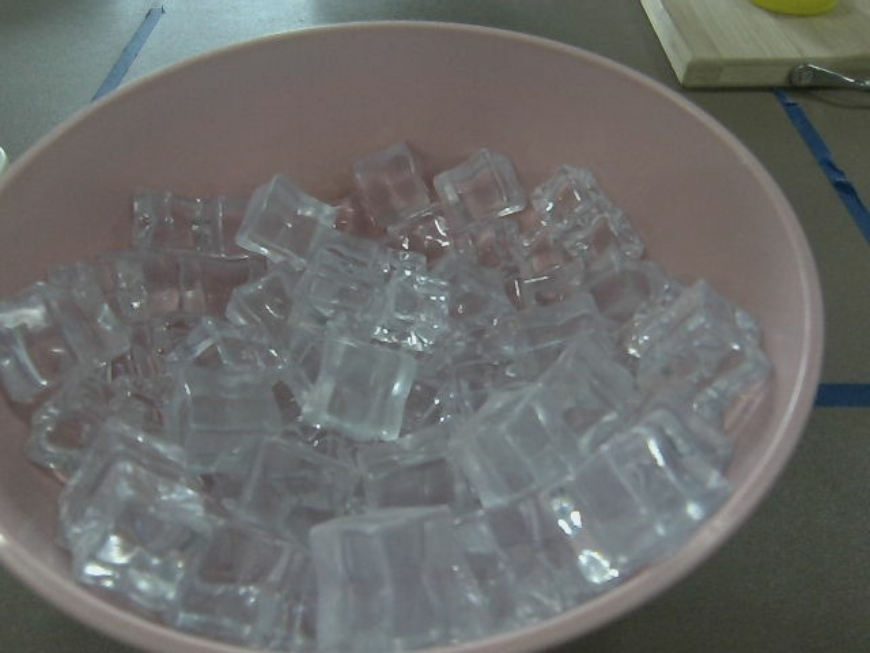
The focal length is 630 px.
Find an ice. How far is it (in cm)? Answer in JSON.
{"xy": [286, 223], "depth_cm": 20.8}
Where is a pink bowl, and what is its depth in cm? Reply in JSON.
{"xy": [301, 102], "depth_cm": 21.9}
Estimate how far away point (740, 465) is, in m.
0.119
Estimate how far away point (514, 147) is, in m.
0.226
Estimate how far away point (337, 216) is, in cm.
22.3
